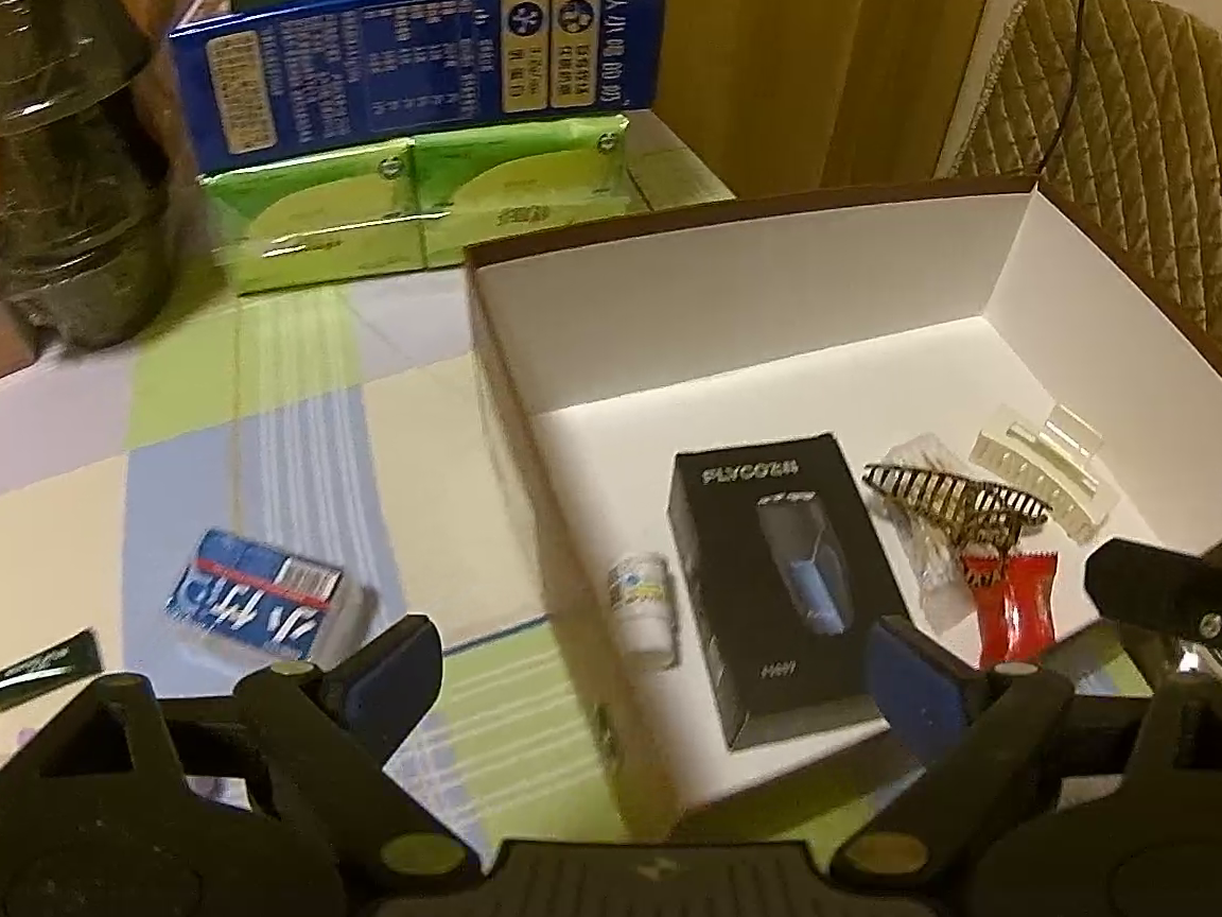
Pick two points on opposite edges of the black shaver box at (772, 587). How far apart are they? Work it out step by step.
Physical size: about 8.3 cm
Edges: (693, 607), (887, 560)
Size in the image = sqrt((887 - 693)^2 + (607 - 560)^2) = 200 px
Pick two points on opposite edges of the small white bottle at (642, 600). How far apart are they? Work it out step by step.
Physical size: about 4.7 cm
Edges: (637, 555), (651, 669)
Size in the image = sqrt((651 - 637)^2 + (669 - 555)^2) = 115 px
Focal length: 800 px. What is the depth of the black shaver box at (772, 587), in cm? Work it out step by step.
Depth = focal length * physical size / size in the image = 800 * 8.3 / 200 = 33.2 cm
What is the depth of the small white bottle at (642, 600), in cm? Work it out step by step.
Depth = focal length * physical size / size in the image = 800 * 4.7 / 115 = 32.7 cm
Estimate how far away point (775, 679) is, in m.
0.282
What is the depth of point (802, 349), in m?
0.450
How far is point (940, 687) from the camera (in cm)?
10.9
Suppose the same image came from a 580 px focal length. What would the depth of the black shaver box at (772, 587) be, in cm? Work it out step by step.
Depth = focal length * physical size / size in the image = 580 * 8.3 / 200 = 24.1 cm
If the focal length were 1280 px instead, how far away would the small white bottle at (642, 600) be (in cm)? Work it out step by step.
Depth = focal length * physical size / size in the image = 1280 * 4.7 / 115 = 52.3 cm
